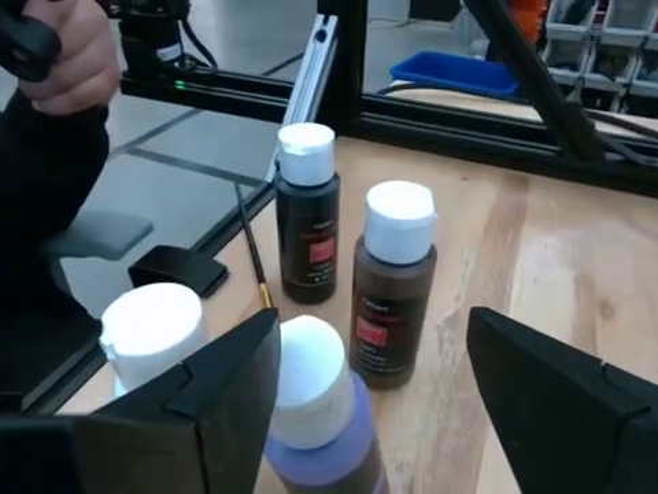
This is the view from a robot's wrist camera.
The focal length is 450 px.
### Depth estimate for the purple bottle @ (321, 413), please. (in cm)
10.7

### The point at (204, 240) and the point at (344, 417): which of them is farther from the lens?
point at (204, 240)

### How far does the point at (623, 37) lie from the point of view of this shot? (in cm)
155.8

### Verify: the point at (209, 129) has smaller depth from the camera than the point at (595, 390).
No.

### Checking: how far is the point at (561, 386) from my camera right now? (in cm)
6.9

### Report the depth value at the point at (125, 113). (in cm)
257.3

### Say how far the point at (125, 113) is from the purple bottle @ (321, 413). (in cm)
285.6

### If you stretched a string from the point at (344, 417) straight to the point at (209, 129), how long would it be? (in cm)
247.6

